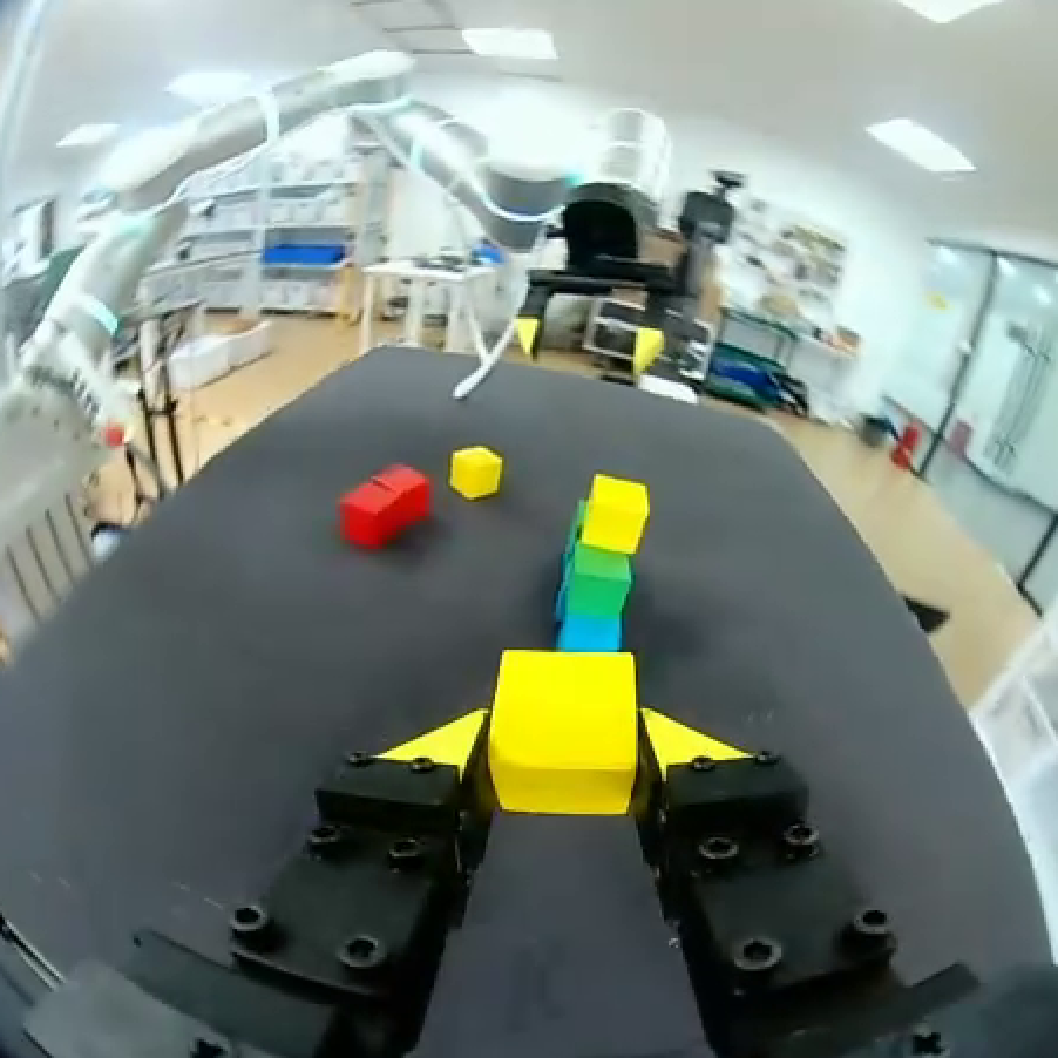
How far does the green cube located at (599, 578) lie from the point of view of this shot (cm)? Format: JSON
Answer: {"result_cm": 25.6}
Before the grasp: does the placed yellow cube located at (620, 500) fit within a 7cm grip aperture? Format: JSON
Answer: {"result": true}
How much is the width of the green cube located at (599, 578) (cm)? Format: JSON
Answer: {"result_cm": 3.4}
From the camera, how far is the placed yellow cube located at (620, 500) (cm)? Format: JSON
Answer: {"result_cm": 26.5}
